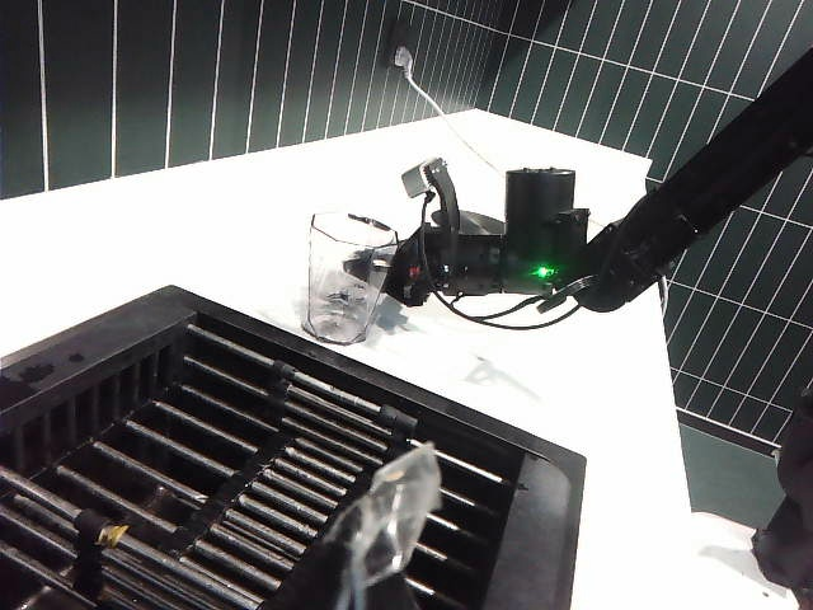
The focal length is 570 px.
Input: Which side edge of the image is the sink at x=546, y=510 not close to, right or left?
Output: left
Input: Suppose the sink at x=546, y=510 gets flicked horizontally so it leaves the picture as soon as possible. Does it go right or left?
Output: right
